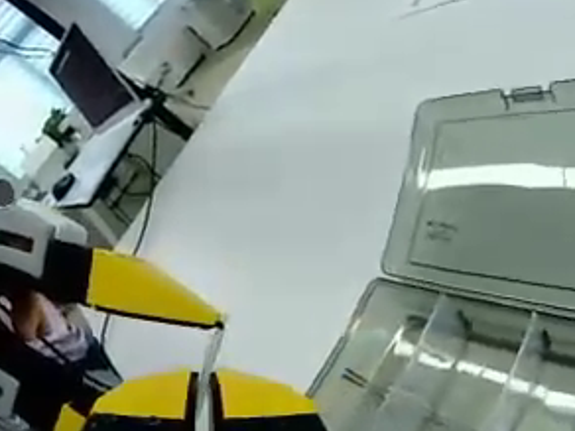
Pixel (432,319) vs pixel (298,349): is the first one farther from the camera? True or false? false
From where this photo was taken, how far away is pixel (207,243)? 52.4 cm
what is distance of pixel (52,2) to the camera 347.2 cm
